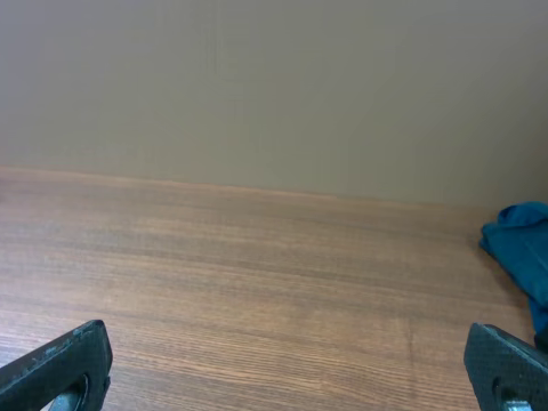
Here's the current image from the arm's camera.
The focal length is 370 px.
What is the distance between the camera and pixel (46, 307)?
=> 37.9 centimeters
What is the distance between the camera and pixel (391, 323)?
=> 35.7 centimeters
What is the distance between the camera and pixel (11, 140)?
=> 69.7 centimeters
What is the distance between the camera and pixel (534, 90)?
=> 50.0 centimeters
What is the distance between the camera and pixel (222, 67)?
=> 56.8 centimeters
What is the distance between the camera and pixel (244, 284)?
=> 41.2 centimeters
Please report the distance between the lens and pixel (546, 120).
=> 51.5 centimeters
